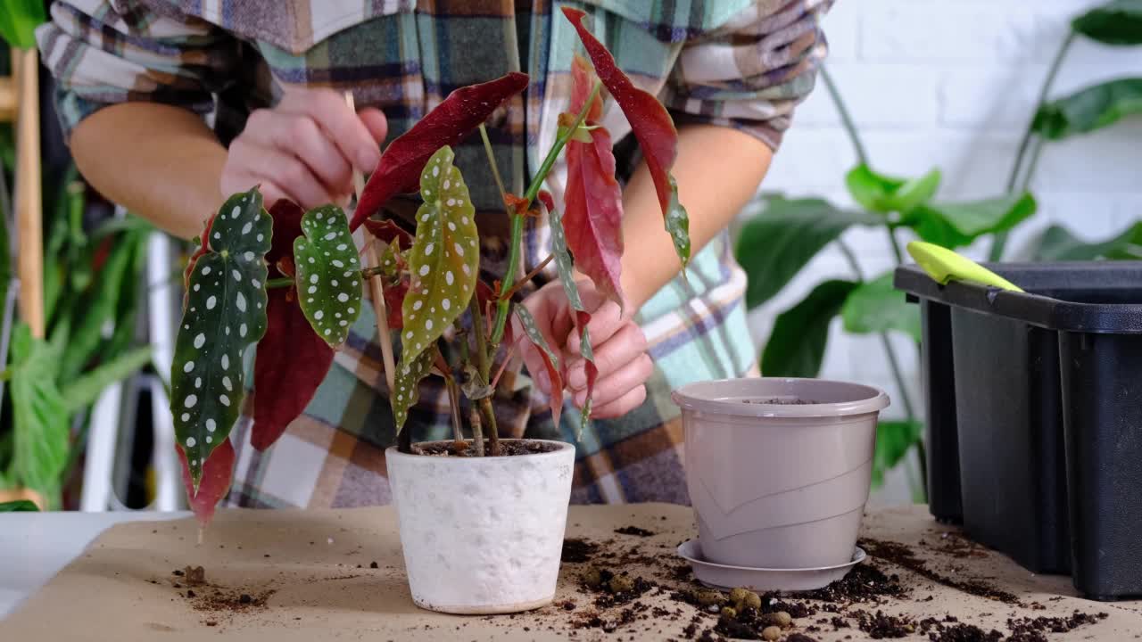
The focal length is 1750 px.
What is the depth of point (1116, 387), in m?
1.069
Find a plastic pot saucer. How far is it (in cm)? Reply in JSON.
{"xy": [763, 576], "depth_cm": 112.0}
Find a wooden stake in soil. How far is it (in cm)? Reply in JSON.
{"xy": [375, 283], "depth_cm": 109.0}
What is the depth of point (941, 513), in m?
1.313
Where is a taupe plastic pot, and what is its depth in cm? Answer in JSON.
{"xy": [778, 467], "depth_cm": 111.2}
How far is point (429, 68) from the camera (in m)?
1.405
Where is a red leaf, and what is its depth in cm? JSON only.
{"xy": [285, 342], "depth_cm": 110.0}
